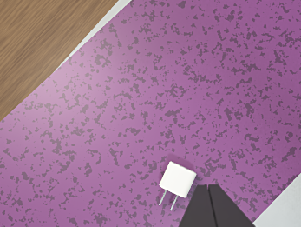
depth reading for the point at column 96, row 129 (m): 0.332
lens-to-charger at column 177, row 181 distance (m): 0.300
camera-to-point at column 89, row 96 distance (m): 0.337
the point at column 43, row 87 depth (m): 0.341
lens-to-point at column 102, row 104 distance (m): 0.335
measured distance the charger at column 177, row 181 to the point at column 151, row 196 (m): 0.039
